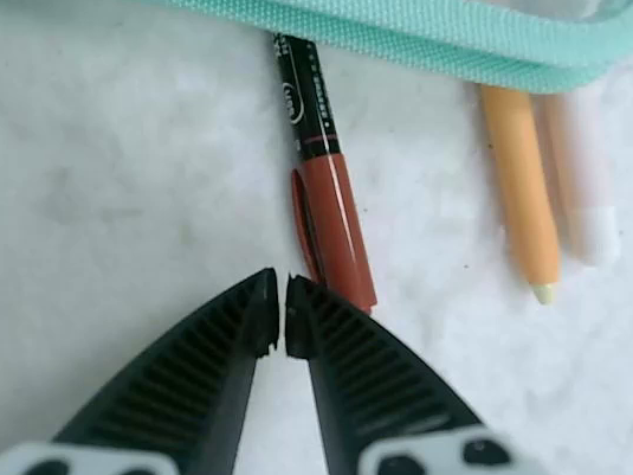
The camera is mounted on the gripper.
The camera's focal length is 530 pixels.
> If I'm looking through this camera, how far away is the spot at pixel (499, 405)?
Around 0.185 meters.
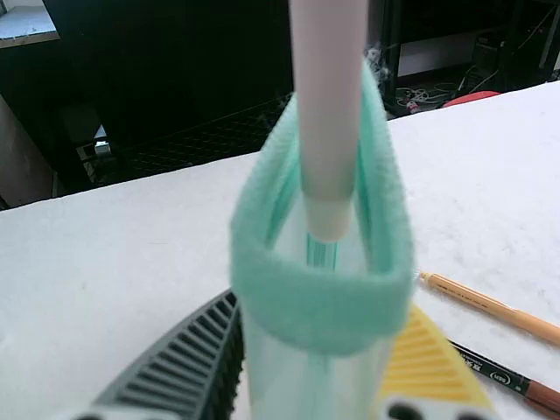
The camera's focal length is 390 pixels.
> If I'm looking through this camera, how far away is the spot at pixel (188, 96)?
Around 0.813 meters.
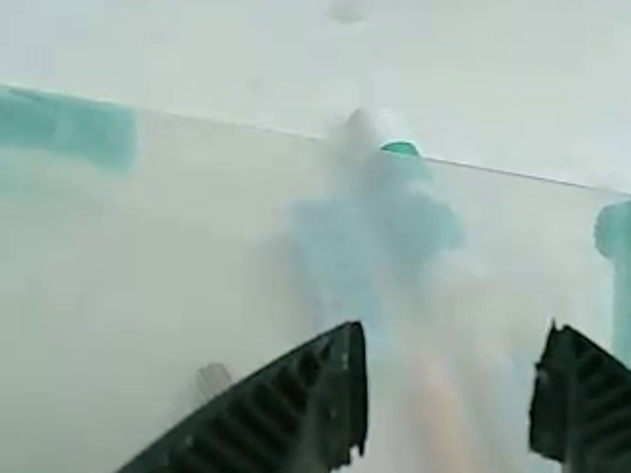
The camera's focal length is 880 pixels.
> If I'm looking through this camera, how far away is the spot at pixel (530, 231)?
Around 0.301 meters.
